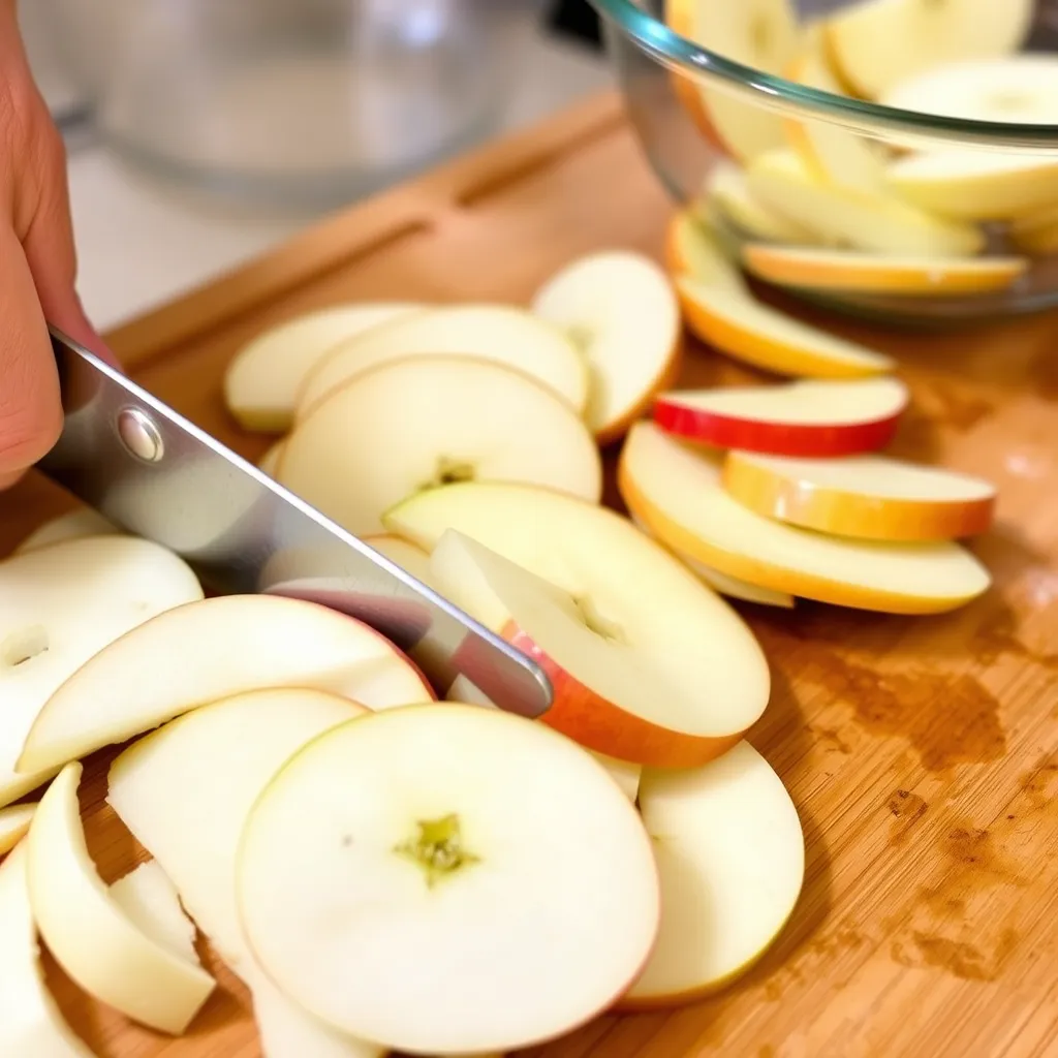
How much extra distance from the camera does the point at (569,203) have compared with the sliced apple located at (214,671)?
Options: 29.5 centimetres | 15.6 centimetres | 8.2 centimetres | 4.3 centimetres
15.6 centimetres
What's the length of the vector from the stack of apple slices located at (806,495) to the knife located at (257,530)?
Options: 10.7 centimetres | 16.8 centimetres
10.7 centimetres
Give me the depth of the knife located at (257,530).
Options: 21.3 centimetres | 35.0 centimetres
35.0 centimetres
